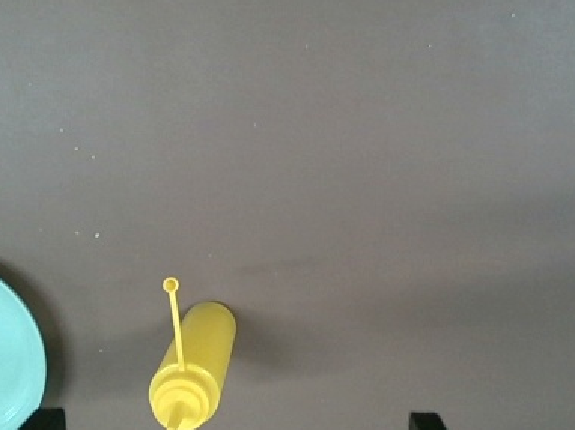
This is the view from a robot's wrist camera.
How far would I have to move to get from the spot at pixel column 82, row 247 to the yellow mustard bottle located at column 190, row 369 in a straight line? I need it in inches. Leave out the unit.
7.4
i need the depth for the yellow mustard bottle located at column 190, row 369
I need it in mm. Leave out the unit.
385
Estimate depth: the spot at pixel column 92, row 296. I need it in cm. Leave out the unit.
52.0
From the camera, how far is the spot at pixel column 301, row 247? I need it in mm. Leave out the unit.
511
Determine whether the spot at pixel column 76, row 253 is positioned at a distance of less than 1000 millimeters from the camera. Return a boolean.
True
